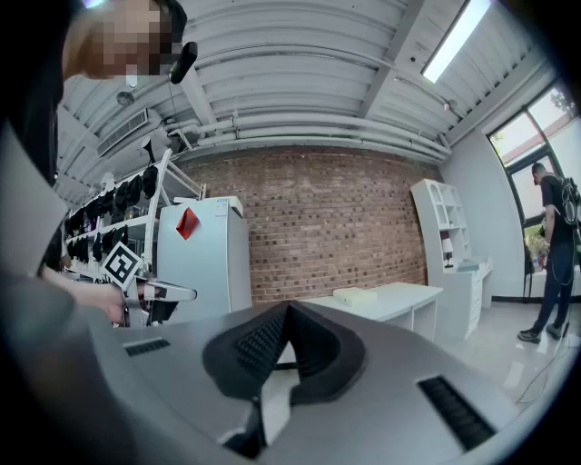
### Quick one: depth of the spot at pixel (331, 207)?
Somewhere near 145.6 cm.

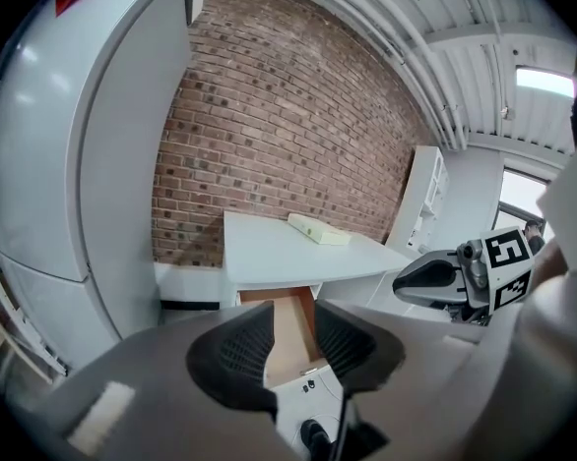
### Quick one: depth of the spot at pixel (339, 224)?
Somewhere near 124.9 cm.

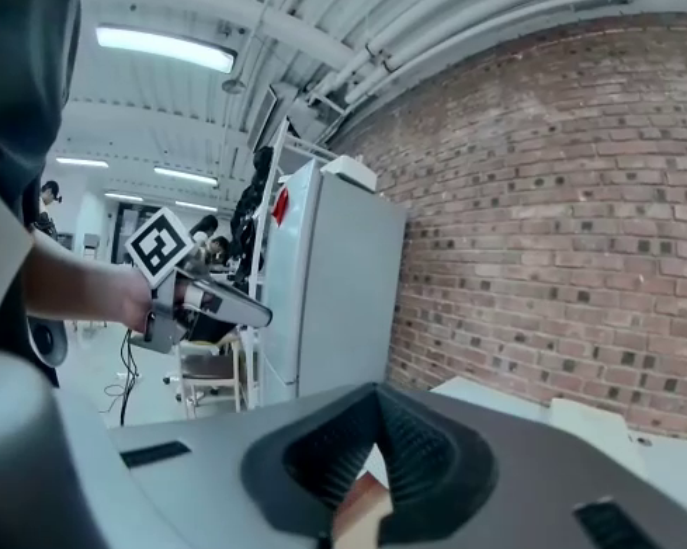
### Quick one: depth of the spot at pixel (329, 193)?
Somewhere near 80.8 cm.

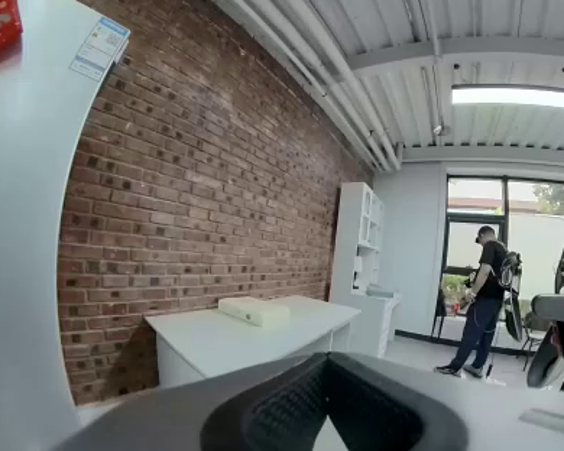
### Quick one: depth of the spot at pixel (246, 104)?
Somewhere near 138.3 cm.

